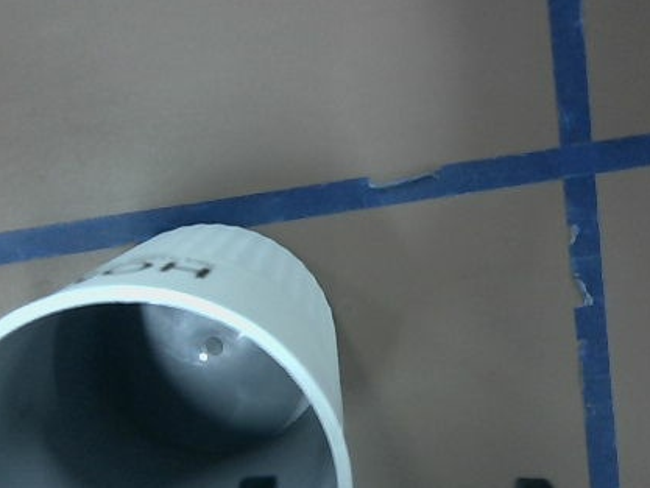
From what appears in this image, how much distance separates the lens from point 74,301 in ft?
0.437

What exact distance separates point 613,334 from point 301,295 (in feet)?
0.348

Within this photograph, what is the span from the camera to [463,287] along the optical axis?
0.227 m

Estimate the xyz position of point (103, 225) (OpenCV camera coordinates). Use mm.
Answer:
(-68, -6, 226)

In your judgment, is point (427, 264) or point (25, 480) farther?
point (427, 264)

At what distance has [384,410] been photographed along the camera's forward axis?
23.5 cm

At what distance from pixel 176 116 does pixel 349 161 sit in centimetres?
5.3

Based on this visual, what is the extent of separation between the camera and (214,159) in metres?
0.222

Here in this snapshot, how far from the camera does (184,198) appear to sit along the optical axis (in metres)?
0.224

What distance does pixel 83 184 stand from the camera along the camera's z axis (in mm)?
224

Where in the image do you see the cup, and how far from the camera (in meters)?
[211,268], 0.160 meters

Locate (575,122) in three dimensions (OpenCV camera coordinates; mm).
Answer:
(75, -36, 216)

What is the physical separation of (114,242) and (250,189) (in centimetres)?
4.5

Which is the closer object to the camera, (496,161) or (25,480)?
(25,480)

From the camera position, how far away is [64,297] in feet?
0.440

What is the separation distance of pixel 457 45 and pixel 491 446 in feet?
0.419

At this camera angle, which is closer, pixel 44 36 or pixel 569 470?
pixel 44 36

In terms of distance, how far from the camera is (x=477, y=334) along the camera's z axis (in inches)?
9.04
